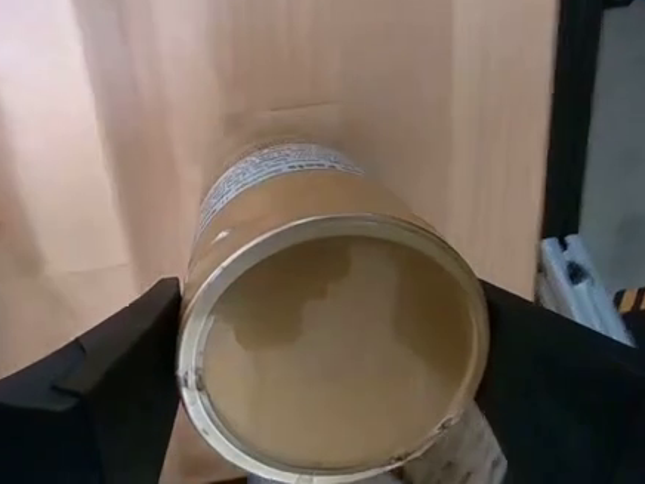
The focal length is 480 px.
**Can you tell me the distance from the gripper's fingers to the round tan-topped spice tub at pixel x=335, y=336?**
My estimate: 0.026 m.

